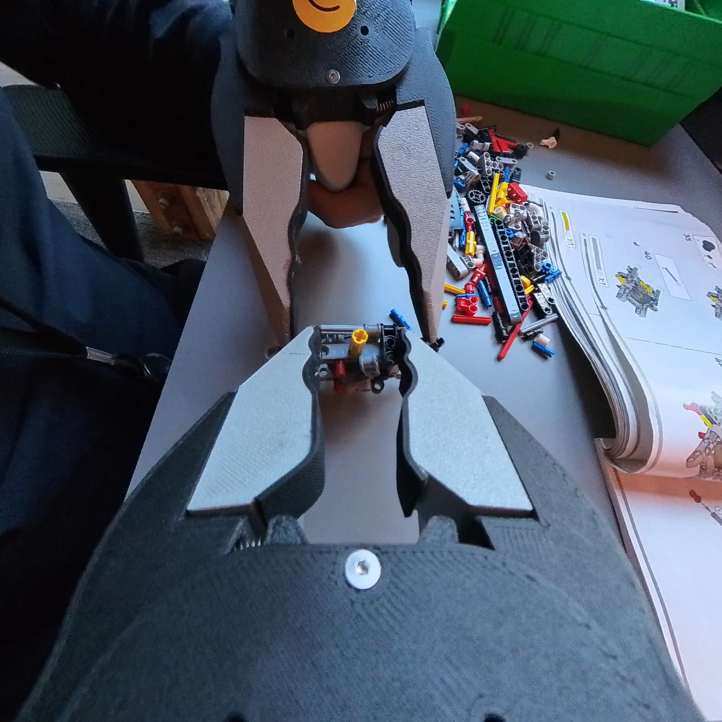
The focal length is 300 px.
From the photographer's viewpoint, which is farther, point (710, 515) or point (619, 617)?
point (710, 515)

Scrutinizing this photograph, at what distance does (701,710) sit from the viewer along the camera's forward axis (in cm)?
15.3

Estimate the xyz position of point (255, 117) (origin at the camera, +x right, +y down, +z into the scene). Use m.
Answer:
(-0.045, -0.104, 0.129)

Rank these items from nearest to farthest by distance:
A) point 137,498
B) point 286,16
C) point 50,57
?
point 137,498
point 286,16
point 50,57

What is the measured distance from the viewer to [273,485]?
6.7 centimetres

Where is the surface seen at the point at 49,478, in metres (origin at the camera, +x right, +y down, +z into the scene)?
(-0.162, 0.061, 0.158)

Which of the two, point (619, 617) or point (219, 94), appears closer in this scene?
point (619, 617)

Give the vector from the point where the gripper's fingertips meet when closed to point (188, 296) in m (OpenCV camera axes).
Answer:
(-0.185, -0.055, 0.174)

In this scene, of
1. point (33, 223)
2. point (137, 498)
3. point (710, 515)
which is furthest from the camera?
point (710, 515)

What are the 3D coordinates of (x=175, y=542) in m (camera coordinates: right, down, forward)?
(-0.035, 0.034, 0.057)

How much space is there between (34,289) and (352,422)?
0.189m

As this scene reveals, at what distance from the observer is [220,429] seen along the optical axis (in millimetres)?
81

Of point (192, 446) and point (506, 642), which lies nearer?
point (506, 642)

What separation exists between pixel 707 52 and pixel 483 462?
47.6 cm

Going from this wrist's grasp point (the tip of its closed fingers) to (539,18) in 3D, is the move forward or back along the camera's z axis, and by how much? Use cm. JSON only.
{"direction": "forward", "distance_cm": 13.0}

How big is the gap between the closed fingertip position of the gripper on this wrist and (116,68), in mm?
284

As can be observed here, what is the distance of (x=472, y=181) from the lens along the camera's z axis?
28.5 centimetres

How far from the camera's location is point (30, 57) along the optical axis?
223 millimetres

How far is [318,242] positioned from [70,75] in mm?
228

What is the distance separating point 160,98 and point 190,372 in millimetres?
224

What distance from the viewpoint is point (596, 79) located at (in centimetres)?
31.7

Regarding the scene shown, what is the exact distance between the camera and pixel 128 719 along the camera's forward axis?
1.42 inches

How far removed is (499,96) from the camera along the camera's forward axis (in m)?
0.347

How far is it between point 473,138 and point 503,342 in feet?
0.770

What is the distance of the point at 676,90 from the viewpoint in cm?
31.2

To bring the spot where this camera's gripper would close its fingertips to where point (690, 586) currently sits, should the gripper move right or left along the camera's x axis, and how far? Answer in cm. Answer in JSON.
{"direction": "right", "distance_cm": 19.1}

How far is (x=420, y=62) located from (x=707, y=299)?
31.9 cm
